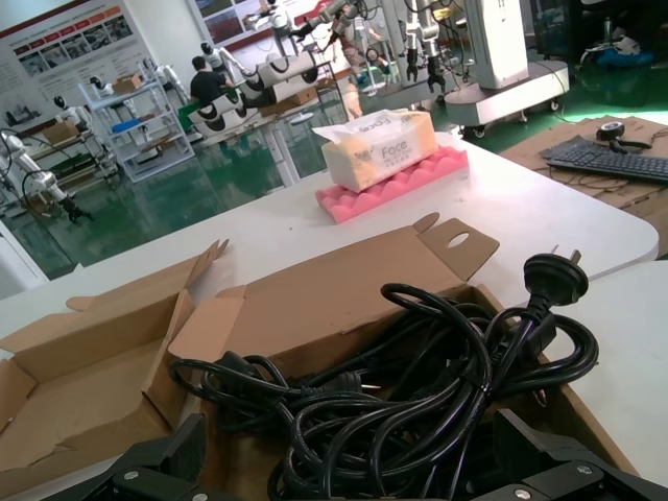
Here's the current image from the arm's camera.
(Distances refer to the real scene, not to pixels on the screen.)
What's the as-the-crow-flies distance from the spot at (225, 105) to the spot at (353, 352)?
Roughly 1.80 m.
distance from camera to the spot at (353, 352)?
Roughly 0.35 m.
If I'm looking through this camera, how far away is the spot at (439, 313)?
Roughly 0.29 m.
